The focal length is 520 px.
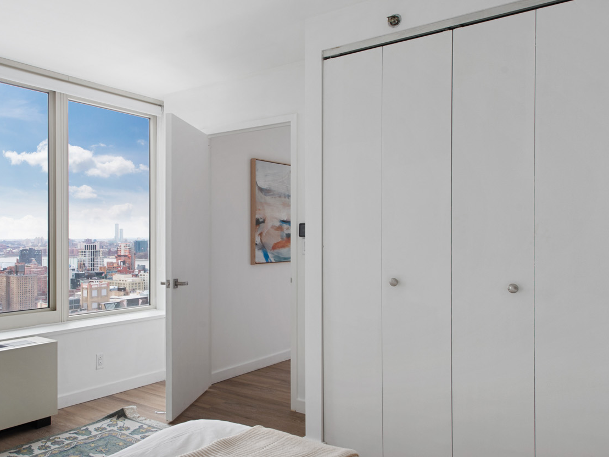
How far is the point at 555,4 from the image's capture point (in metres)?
2.53

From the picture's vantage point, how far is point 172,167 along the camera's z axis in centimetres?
348

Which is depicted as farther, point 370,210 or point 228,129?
point 228,129

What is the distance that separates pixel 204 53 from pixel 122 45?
56cm

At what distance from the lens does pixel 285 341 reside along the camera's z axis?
5328 mm

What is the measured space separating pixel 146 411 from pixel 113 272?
4.29ft

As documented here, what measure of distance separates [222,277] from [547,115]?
2.79m

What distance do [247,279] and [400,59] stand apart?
2.57m

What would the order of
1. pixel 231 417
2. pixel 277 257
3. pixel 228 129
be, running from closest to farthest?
pixel 231 417, pixel 228 129, pixel 277 257

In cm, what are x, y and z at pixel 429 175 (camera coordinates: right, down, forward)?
(59, -25, 272)

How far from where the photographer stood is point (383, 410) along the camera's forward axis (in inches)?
108

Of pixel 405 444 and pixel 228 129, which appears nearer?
pixel 405 444

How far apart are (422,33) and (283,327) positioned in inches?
130

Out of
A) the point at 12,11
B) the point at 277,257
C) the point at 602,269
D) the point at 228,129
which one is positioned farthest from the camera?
the point at 277,257

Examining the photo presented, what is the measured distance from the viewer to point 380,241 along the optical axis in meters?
2.82

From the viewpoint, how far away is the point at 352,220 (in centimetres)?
291

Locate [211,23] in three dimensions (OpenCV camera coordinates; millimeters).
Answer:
(-569, -1198, 3146)

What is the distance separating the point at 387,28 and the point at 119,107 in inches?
95.3

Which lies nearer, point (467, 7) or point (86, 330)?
point (467, 7)

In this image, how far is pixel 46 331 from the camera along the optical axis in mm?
3382

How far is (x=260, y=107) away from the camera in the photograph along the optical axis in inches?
159

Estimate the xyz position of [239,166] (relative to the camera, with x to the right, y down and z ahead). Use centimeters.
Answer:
(-62, -56, 481)

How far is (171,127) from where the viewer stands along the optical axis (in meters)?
3.48
